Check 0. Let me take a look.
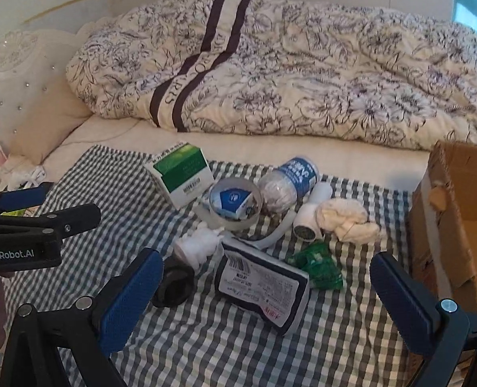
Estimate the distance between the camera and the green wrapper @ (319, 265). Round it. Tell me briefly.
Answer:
Its depth is about 0.28m.
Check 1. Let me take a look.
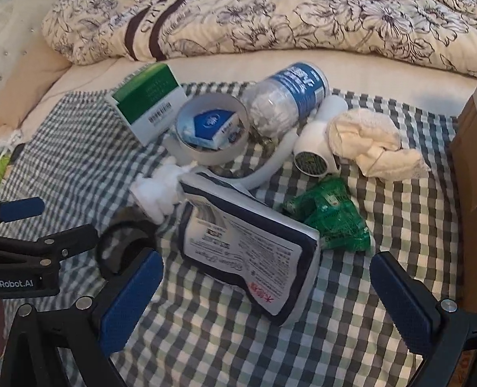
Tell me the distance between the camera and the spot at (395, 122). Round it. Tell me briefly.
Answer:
I'd say 0.22m.
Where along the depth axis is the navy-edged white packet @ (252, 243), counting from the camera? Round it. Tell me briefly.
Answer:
It's 0.16m away.
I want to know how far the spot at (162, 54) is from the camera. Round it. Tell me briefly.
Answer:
It's 0.45m away.
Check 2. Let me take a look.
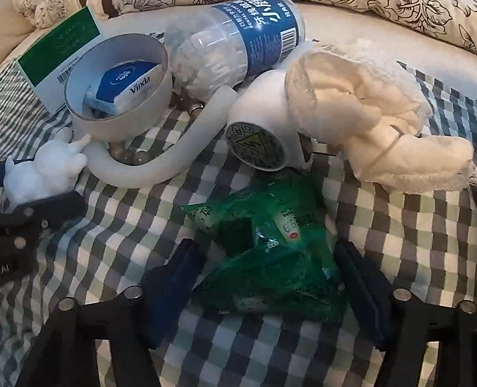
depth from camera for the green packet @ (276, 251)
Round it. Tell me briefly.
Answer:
0.09m.
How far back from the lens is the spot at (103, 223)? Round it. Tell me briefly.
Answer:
Approximately 0.13m.
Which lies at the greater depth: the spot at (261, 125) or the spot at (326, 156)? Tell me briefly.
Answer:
Probably the spot at (326, 156).
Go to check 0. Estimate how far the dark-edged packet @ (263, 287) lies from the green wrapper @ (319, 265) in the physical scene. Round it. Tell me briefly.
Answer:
They're about 0.07m apart.
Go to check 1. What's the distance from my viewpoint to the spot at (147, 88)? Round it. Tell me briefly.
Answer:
Approximately 0.27m.
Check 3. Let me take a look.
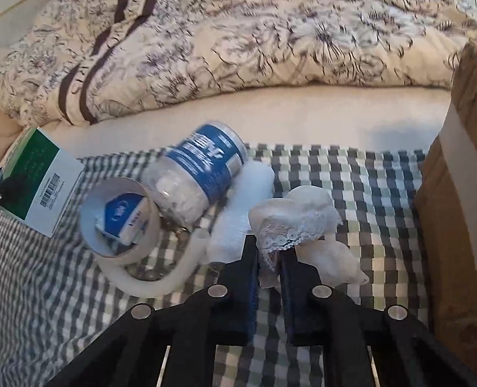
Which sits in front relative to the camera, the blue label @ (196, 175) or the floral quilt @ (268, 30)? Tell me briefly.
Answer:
Pretty sure it's the blue label.
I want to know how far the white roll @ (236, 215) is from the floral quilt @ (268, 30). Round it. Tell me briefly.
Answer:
0.26m or so.
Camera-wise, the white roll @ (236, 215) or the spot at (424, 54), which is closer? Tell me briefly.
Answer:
The white roll @ (236, 215) is nearer.
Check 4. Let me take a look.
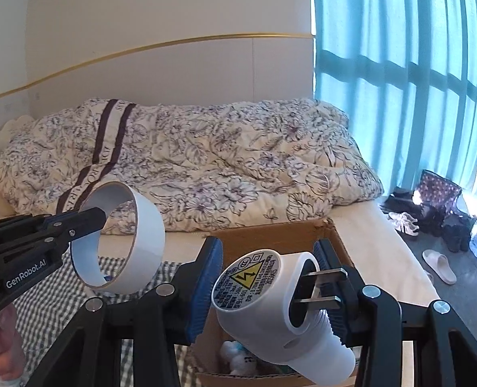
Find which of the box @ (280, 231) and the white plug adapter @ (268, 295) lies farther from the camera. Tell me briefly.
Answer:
I'd go with the box.
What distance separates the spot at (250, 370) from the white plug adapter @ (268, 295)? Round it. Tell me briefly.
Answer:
My estimate is 0.30m.
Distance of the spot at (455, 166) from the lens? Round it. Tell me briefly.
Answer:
It's about 1.38m away.
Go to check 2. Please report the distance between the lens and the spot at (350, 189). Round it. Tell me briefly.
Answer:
The spot at (350, 189) sits about 0.11m away.
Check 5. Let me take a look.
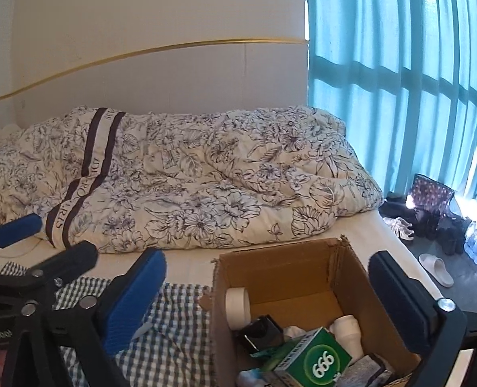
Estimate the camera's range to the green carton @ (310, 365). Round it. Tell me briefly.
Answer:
Maybe 0.24m.
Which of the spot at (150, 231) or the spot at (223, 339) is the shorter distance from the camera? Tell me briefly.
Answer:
The spot at (223, 339) is nearer.
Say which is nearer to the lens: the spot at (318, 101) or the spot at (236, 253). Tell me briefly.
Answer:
the spot at (236, 253)
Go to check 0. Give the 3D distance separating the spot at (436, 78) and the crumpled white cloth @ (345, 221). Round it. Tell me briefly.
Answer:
About 0.46m, straight-line.
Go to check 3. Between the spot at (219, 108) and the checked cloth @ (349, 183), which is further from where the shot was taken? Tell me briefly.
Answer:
the spot at (219, 108)
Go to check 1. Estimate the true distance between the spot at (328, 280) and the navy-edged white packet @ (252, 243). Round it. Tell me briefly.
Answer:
About 0.08m apart.
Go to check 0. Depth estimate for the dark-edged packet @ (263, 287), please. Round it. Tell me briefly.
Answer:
Around 0.27m.
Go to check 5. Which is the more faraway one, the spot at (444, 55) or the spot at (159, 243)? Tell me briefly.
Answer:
Farther: the spot at (444, 55)
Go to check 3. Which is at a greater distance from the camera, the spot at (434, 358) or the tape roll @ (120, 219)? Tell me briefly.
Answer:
I think the tape roll @ (120, 219).
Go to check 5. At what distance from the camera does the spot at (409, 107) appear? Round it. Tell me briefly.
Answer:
The camera is 1.25m from the spot at (409, 107).
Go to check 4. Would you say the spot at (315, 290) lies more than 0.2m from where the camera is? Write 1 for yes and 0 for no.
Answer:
0
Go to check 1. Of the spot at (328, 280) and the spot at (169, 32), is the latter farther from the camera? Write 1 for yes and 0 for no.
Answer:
1
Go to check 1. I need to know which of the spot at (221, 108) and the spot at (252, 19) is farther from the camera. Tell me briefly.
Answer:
The spot at (252, 19) is further away.
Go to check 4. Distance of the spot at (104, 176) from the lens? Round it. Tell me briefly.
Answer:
Around 0.85m.
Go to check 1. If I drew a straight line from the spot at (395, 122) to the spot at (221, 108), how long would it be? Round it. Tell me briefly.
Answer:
I get 0.20m.
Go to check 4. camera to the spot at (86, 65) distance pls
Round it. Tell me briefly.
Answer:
Depth: 1.16m.
